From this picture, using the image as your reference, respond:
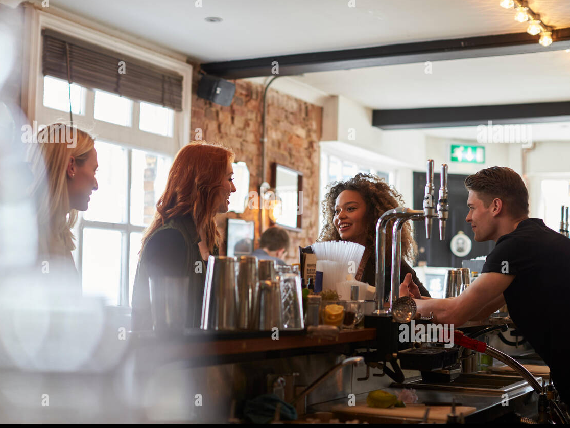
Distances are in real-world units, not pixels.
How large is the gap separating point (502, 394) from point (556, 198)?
8.74 m

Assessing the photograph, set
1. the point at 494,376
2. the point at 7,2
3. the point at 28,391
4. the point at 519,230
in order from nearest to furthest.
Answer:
the point at 28,391 < the point at 519,230 < the point at 494,376 < the point at 7,2

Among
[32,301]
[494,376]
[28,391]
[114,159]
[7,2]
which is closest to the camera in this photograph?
[28,391]

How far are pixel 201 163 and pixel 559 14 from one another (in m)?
3.40

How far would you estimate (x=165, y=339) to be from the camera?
1640 mm

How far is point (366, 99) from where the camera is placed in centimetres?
813

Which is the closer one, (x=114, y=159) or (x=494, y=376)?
(x=494, y=376)

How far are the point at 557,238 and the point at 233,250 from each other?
4148mm

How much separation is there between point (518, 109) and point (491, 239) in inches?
223

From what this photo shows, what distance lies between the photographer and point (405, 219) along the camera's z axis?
255 centimetres

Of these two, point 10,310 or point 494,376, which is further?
point 494,376

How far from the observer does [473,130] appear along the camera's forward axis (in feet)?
32.3

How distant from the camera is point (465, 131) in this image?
32.4 feet

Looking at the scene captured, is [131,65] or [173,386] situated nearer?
[173,386]

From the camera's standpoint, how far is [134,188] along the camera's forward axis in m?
5.60

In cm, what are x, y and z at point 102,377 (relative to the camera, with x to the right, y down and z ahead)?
(-39, 35, 150)

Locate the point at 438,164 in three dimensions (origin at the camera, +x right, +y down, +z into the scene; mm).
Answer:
(2273, -733, 10528)

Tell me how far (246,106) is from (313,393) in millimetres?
4840

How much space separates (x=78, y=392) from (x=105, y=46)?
415 centimetres

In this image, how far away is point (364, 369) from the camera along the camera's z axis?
8.31 feet

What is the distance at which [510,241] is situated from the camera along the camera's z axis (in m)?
2.60

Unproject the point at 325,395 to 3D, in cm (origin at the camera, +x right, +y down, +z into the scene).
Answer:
(13, 58, 226)

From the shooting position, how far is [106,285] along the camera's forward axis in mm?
5303
